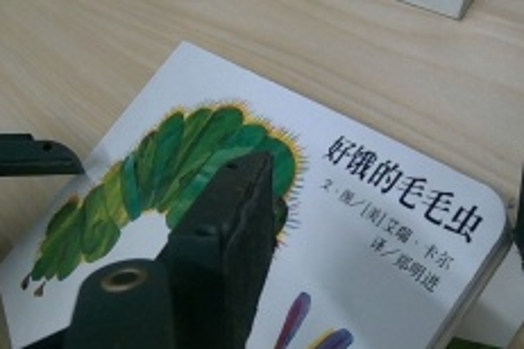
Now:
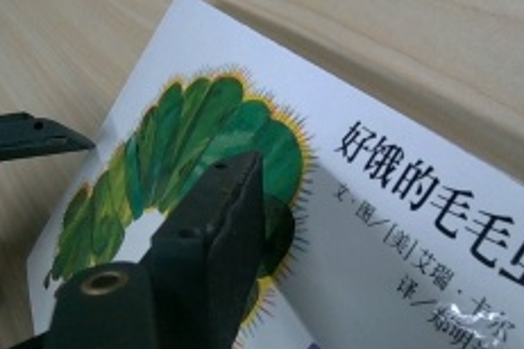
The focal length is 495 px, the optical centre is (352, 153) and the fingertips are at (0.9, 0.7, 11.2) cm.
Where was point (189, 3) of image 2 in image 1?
[193, 49]
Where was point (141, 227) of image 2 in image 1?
[140, 226]
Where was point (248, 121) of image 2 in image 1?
[247, 139]
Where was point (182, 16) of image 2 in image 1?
[185, 60]
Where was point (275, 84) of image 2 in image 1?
[272, 112]
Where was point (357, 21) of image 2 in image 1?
[341, 69]
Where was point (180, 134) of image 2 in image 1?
[181, 151]
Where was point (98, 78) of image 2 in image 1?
[91, 107]
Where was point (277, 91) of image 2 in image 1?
[274, 117]
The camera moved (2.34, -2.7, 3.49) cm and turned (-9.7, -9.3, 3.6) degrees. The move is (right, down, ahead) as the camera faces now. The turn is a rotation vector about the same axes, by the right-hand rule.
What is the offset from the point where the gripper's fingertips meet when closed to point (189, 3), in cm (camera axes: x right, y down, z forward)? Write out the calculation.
Same point in image 1: (193, 49)
Lens distortion: small
Corrected for the turn = (193, 49) rotated by (9.7, 9.3, -3.6) degrees = (264, -29)
Shift in x = 264 − 189 = 75 px
Pixels from centre = 264 − 352 = -88 px
Depth = (focal length × move right − pixels from centre × move ahead) / shift = (495 × 2.34 − (-88) × 3.49) / 75 = (1158.3 − (-307.12)) / 75 = 1465.42 / 75 = 19.5 cm
Right of the camera = (x − centre x) × depth / focal length = (189 − 352) × 19.5 / 495 = -6.4 cm
Down from the camera = (y − centre y) × depth / focal length = (3 − 153) × 19.5 / 495 = -5.9 cm
Offset = (right, down, depth) − fingertips = (-6.4, -5.9, 19.5) − (0.9, 0.7, 11.2) = (-7.3, -6.6, 8.3) cm
Would closing now pinch that exact spot? no
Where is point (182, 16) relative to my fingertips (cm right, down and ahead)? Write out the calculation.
Same point in image 1: (185, 60)
Lens distortion: small
Corrected for the turn = (185, 60) rotated by (9.7, 9.3, -3.6) degrees = (257, -16)
Shift in x = 257 − 182 = 75 px
Pixels from centre = 257 − 352 = -95 px
Depth = (focal length × move right − pixels from centre × move ahead) / shift = (495 × 2.34 − (-95) × 3.49) / 75 = (1158.3 − (-331.55)) / 75 = 1489.85 / 75 = 19.9 cm
Right of the camera = (x − centre x) × depth / focal length = (182 − 352) × 19.9 / 495 = -6.8 cm
Down from the camera = (y − centre y) × depth / focal length = (16 − 153) × 19.9 / 495 = -5.5 cm
Offset = (right, down, depth) − fingertips = (-6.8, -5.5, 19.9) − (0.9, 0.7, 11.2) = (-7.7, -6.2, 8.7) cm
Would closing now pinch that exact spot? no
